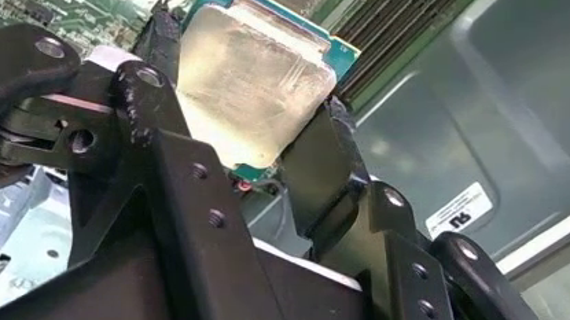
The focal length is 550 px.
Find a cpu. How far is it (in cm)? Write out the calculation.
Pixel: (253, 78)
Edges: (180, 41), (310, 118)
Size in pixels = √((310 − 180)² + (118 − 41)²) = 151 px
Actual size ≈ 4.2 cm
Distance from the camera = focal length × actual size / size in pixels = 550 × 4.2 / 151 = 15.3 cm
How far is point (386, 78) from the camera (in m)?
0.32
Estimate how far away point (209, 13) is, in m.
0.13
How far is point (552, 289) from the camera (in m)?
0.35
